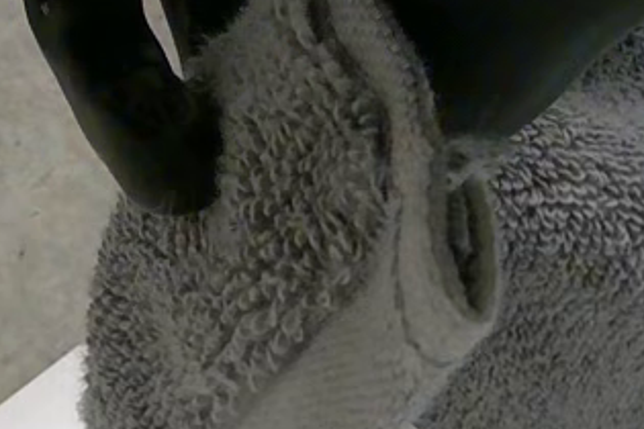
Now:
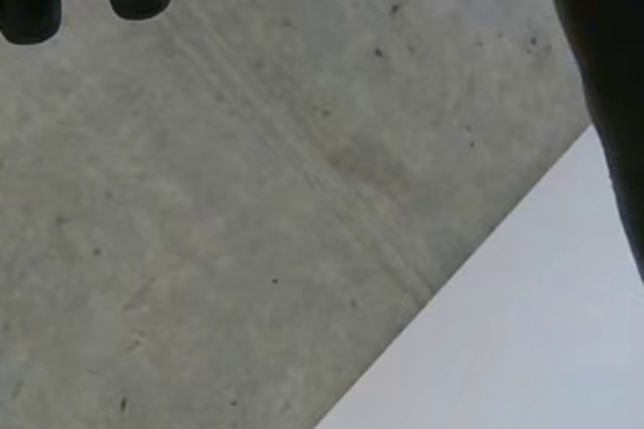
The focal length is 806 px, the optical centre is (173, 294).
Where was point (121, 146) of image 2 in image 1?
[46, 66]
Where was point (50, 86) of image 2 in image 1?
out of view
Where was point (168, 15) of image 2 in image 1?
out of view
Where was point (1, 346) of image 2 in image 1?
out of view
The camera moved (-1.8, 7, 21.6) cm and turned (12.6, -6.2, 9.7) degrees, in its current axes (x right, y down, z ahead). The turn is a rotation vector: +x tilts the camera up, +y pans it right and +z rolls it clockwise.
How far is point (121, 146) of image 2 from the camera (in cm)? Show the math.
In image 1: (46, 66)
Lens distortion: small
Without the rotation = (46, 66) rotated by (-12.6, 6.2, -9.7) degrees = (117, 266)
Disparity in y = 266 − 146 = 120 px
Pixels from centre = 266 − 294 = -28 px
Depth = (focal length × move down − pixels from centre × move ahead) / disparity = (806 × 7 − (-28) × 21.6) / 120 = (5642 − (-604.8)) / 120 = 6246.8 / 120 = 52.1 cm
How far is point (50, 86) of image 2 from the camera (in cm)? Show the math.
In image 1: out of view, so can't triangulate
Depth by eye ≈ 51.6 cm
